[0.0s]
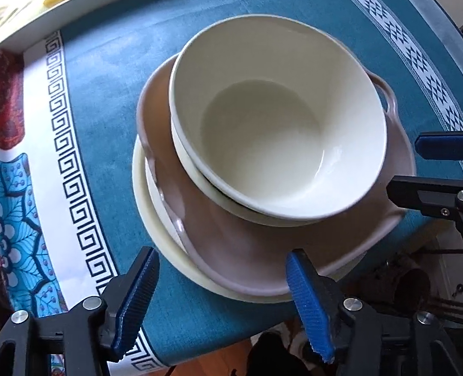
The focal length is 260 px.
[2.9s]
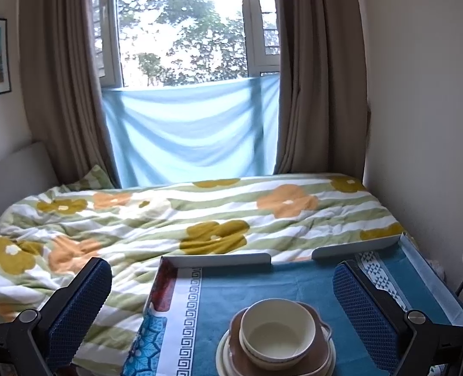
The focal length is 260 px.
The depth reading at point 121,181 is 173.4 centimetres.
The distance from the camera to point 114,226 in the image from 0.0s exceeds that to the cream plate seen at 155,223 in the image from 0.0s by 3.8 centimetres.
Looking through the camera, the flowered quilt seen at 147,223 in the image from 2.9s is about 124.0 centimetres away.
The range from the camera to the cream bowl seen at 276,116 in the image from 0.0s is 16.0 centimetres.
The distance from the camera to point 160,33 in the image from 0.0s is 26.0 centimetres.
